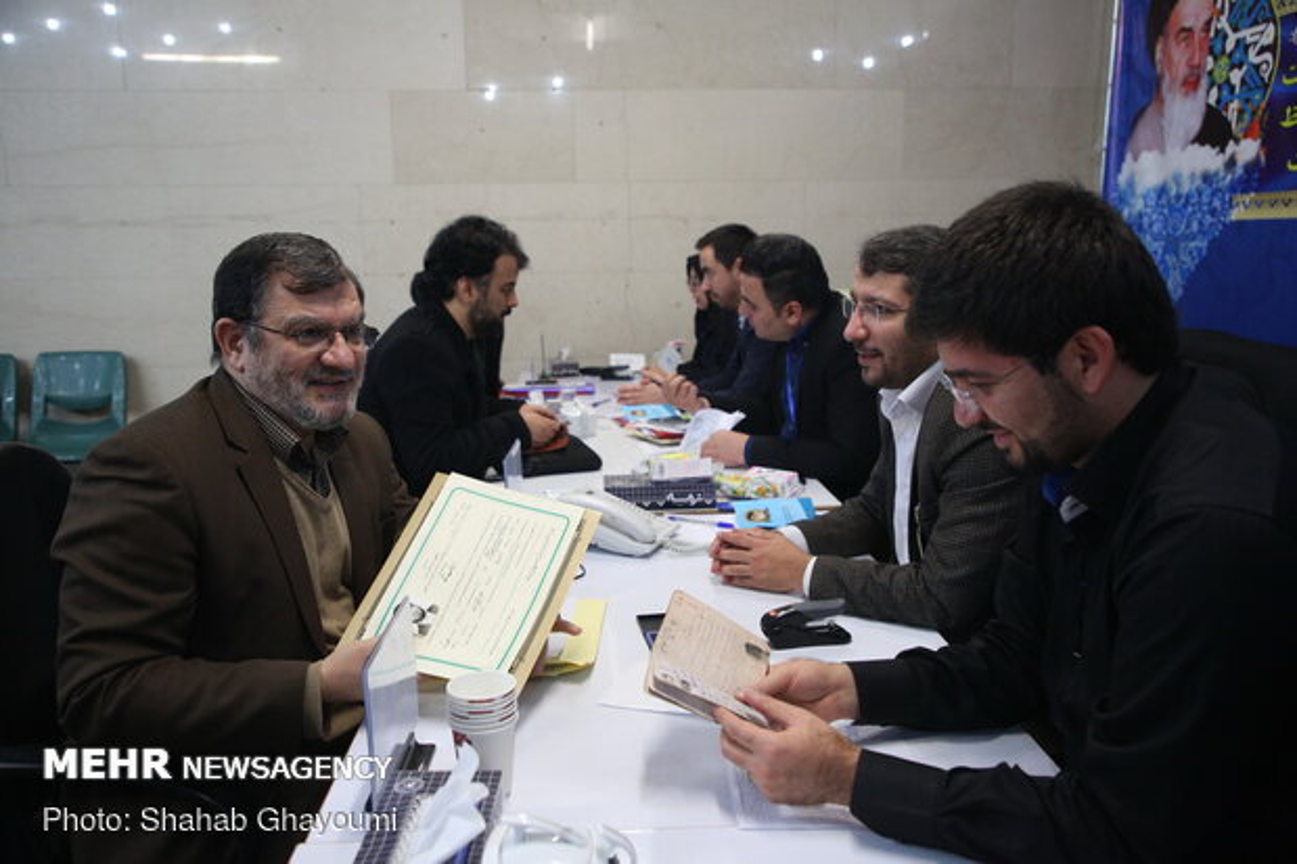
> How much length does the disposable cup @ (x=486, y=718) have? [centimetres] A rough figure will do.
12 centimetres
> How much length does the eyeglasses @ (x=325, y=335) have? [centimetres] A rough figure will do.
17 centimetres
> Do you know how wide the disposable cup @ (x=486, y=718) is? [centimetres] A rough figure will do.
7 centimetres
> Is the clipboard small enough across to fit a 40 centimetres opening?
Yes
> What distance separates the clipboard from the camera? [centimetres] A rough figure will do.
126 centimetres
> Which is at less depth: the disposable cup @ (x=486, y=718) or the eyeglasses @ (x=325, y=335)?
The disposable cup
> How far does the camera sit from the blue booklet @ (x=772, y=511)? [centimetres] A rough figure will do.
188 centimetres
